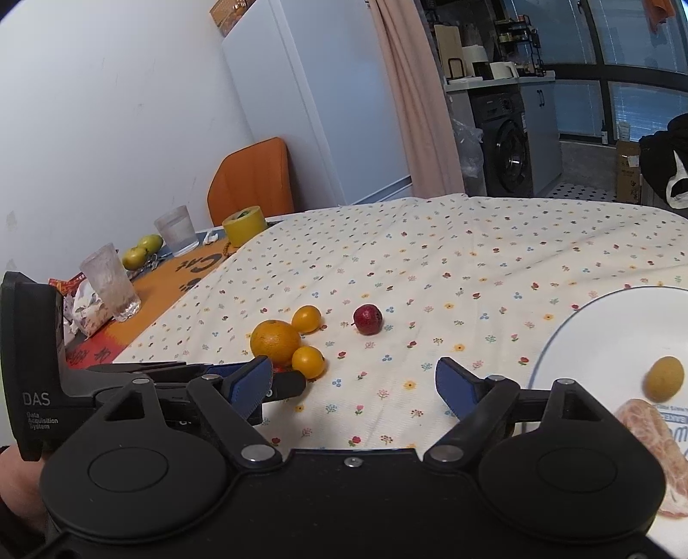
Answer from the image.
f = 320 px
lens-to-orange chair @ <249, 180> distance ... 117.9cm
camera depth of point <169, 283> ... 53.4cm
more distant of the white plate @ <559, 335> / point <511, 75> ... point <511, 75>
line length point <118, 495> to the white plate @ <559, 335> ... 19.8cm
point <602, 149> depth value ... 172.2cm
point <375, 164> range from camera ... 108.5cm
